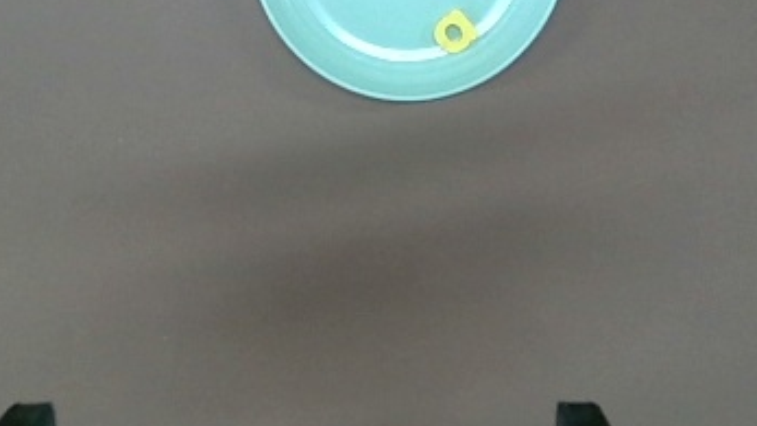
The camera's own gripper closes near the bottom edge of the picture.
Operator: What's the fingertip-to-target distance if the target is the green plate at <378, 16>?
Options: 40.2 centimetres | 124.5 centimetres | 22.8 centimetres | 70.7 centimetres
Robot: 40.2 centimetres
